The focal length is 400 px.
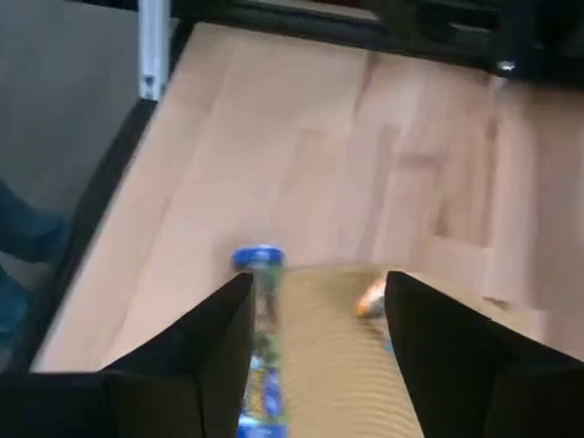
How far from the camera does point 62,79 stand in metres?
1.261

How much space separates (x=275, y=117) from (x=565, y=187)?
0.257 meters

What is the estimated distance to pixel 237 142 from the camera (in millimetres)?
364

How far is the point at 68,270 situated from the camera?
12.57 inches

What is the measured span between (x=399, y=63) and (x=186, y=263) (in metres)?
0.279

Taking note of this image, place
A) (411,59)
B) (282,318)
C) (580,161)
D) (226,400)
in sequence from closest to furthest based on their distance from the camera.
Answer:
(226,400) → (282,318) → (580,161) → (411,59)

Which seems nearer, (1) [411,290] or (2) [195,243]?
(1) [411,290]

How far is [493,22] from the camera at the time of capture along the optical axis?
38.8 centimetres

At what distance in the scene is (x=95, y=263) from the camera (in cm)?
32.1

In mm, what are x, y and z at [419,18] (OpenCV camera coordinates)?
(121, -192, 381)

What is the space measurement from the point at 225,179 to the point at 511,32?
29.1cm

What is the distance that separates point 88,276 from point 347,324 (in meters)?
0.211

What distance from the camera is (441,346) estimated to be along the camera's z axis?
0.248 feet

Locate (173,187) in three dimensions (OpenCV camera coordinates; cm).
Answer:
(-10.5, -2.7, 34.7)

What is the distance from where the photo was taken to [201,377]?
0.060 meters

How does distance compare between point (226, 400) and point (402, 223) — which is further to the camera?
point (402, 223)

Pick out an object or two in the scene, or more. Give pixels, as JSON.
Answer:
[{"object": "blue-ended bar", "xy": [259, 329]}]

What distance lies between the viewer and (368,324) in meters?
0.296
